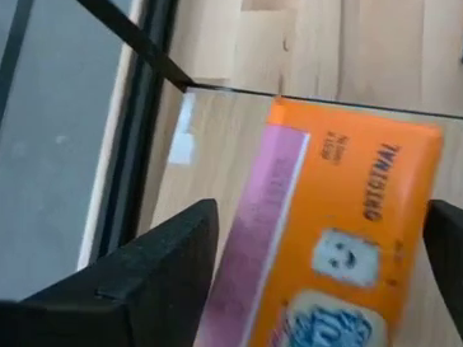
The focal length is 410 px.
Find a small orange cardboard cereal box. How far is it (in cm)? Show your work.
Position in the image: (310, 287)
Endpoints: (233, 225), (409, 273)
Size in pixels = √((409 − 233)² + (273 − 225)²) = 182 px
True size ≈ 4.0 cm
Depth = focal length × true size ÷ size in pixels = 410 × 4.0 ÷ 182 = 9.0 cm
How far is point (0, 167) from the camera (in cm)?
134.9
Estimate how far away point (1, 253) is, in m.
1.266
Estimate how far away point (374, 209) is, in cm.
8.8
